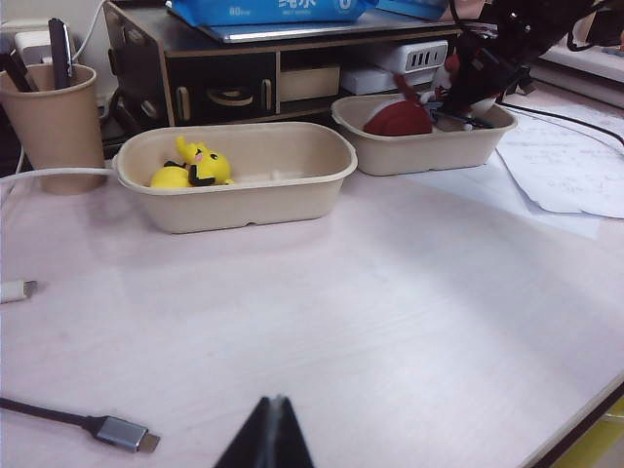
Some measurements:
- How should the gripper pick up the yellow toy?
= Gently, without squeezing hard
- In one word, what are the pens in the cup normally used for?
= Writing
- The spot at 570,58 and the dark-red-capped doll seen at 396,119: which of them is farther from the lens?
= spot at 570,58
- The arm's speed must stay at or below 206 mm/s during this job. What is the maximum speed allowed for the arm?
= The arm may move at no more than 206 mm/s.
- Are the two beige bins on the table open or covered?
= Open
